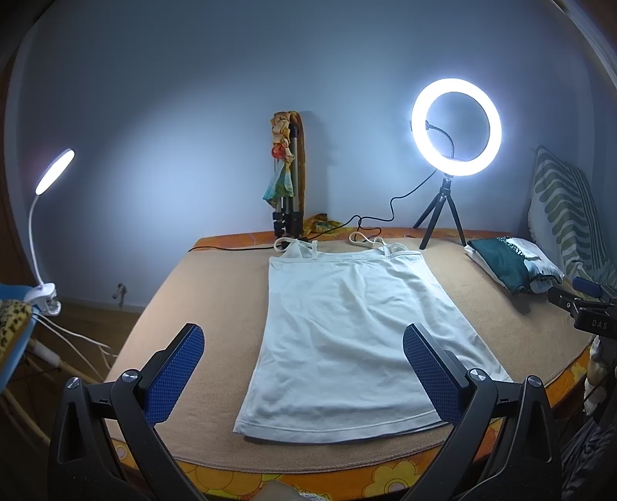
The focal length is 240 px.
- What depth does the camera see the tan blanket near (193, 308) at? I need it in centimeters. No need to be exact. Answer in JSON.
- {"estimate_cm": 37}
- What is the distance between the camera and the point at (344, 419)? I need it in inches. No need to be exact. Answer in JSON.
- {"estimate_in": 8}
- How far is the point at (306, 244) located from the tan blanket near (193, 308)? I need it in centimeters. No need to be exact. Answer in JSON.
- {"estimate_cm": 28}
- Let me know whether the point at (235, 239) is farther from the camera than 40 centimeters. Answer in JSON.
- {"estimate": true}
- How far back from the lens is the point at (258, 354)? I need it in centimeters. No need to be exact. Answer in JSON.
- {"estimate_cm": 29}
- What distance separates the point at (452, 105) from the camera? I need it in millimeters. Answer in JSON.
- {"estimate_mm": 405}
